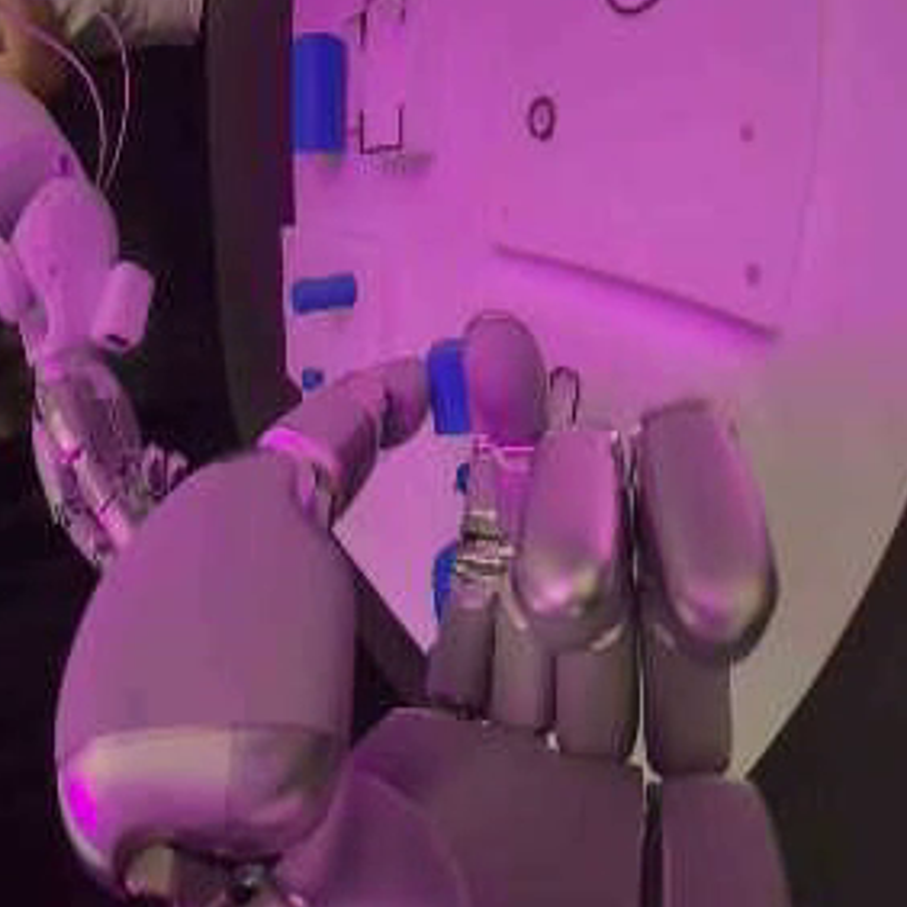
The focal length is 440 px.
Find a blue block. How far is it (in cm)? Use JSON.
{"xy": [316, 59], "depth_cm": 20.3}
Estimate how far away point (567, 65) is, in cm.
11.6
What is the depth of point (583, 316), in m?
0.14
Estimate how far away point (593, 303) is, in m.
0.14
